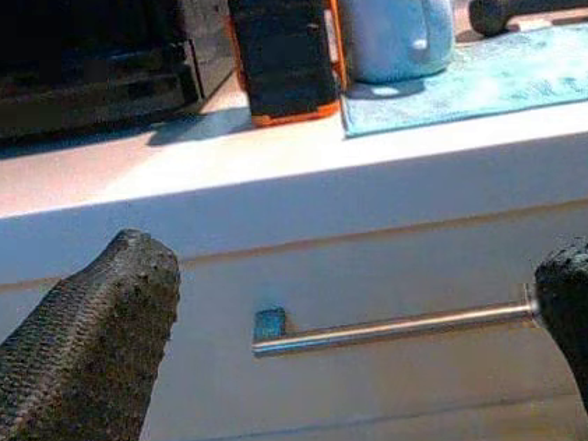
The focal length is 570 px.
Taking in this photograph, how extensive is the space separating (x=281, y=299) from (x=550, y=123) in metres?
0.16

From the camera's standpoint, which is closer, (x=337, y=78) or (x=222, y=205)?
(x=222, y=205)

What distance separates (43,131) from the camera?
0.41 meters

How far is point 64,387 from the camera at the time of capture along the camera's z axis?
0.215ft

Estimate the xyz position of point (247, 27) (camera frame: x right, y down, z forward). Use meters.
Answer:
(-0.027, -0.114, 0.332)

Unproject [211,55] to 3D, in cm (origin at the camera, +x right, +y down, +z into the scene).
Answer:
(-6.4, -12.9, 43.9)

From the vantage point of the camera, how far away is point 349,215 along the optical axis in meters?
0.27

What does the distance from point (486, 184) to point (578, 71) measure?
0.13 m

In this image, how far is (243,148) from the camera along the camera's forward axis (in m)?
0.32

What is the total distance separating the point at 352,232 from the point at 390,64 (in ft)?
0.53

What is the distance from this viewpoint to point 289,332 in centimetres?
29.9

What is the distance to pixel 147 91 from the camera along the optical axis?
390mm

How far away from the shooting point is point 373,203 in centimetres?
26.2

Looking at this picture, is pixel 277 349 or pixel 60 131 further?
pixel 60 131

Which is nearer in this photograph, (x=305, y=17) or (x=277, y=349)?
(x=277, y=349)

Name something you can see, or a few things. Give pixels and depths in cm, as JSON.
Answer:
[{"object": "top drawer handle", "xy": [394, 327], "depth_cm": 27.9}]

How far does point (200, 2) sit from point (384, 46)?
6.13 inches

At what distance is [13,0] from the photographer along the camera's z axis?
1.249ft
